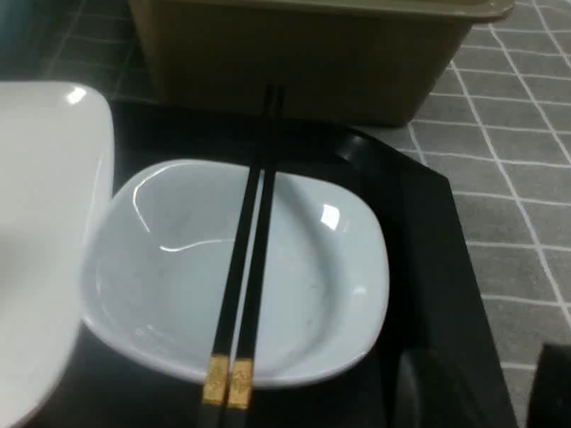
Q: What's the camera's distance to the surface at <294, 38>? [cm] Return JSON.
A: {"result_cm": 36.2}
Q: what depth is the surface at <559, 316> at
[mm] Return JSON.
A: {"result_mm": 315}
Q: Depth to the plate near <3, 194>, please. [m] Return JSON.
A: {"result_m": 0.319}
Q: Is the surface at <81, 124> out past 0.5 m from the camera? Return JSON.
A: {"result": false}
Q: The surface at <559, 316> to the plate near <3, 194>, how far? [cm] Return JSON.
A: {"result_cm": 27.9}
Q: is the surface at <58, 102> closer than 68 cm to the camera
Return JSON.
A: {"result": true}
